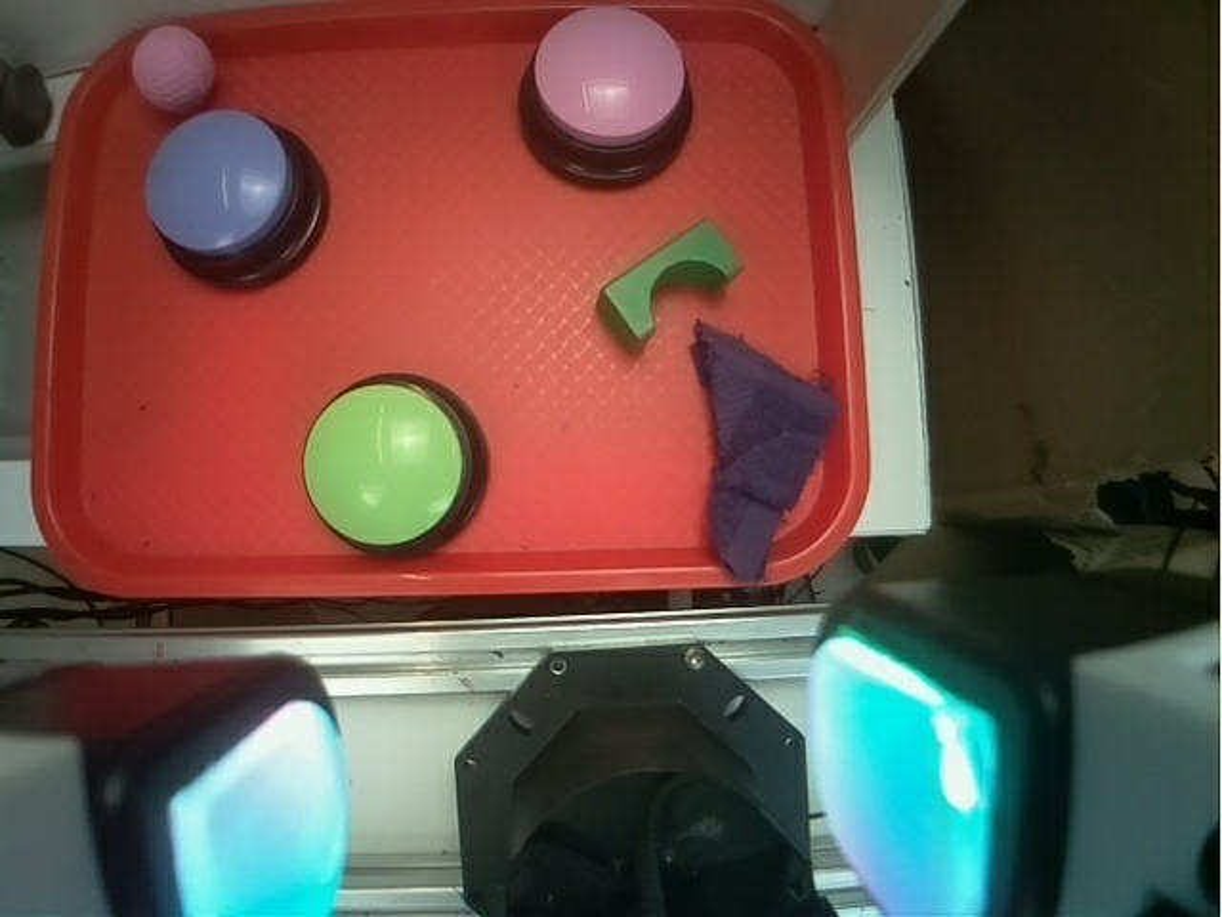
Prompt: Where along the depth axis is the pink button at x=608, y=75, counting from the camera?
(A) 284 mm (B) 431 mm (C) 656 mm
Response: A

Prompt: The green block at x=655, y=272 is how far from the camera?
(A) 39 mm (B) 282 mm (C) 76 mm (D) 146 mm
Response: B

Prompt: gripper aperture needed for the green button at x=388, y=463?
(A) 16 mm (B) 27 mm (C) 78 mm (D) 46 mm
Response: C

